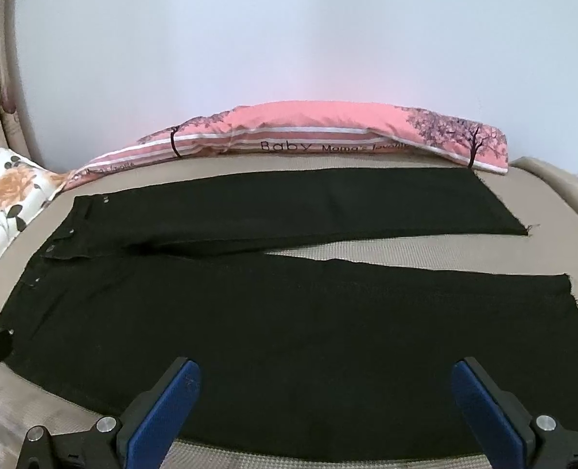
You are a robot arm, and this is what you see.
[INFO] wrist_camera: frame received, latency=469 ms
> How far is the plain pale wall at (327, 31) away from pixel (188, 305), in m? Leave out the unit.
0.606
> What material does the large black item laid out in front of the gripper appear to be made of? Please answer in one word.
Fabric
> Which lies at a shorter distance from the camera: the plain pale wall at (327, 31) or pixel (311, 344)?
pixel (311, 344)
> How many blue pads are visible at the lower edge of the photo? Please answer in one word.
Two
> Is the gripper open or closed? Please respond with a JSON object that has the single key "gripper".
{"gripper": "open"}
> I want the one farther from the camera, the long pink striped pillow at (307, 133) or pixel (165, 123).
pixel (165, 123)
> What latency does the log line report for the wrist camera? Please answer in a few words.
469 ms
